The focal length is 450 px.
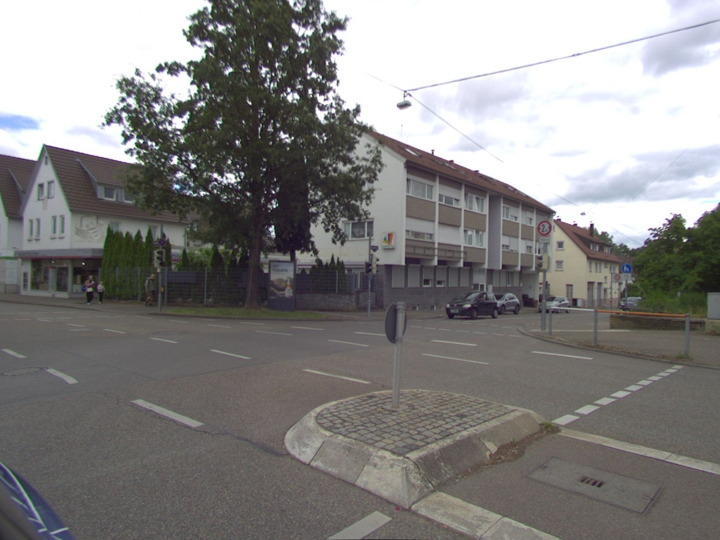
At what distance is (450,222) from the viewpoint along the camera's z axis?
114 feet

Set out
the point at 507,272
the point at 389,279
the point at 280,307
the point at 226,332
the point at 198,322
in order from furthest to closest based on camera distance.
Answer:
1. the point at 507,272
2. the point at 389,279
3. the point at 280,307
4. the point at 198,322
5. the point at 226,332

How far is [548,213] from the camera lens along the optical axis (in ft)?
161

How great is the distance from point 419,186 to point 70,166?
27380 millimetres

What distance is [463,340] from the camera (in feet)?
44.3

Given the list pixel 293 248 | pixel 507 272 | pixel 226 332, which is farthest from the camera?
pixel 507 272

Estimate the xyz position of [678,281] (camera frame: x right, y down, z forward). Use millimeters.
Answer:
(15631, 567, 21401)

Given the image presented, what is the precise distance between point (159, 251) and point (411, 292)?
17.6 metres

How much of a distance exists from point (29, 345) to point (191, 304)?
16.6 meters

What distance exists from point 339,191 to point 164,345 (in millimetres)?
12306

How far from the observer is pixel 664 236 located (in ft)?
77.1

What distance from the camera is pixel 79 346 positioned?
10.4 metres

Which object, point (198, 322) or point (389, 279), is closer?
point (198, 322)

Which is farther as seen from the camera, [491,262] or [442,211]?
[491,262]

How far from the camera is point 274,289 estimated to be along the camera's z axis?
22.9 metres

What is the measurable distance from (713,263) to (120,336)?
85.4 feet

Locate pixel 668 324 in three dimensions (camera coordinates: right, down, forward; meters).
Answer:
(10.89, 1.88, 15.38)

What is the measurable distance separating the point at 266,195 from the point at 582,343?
14172mm

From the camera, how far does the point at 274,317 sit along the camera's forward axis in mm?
20319

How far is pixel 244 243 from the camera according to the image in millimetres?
20584

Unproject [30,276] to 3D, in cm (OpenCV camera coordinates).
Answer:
(-2654, 51, 3739)

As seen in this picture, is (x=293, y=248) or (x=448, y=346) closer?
(x=448, y=346)

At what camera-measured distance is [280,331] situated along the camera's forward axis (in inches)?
592
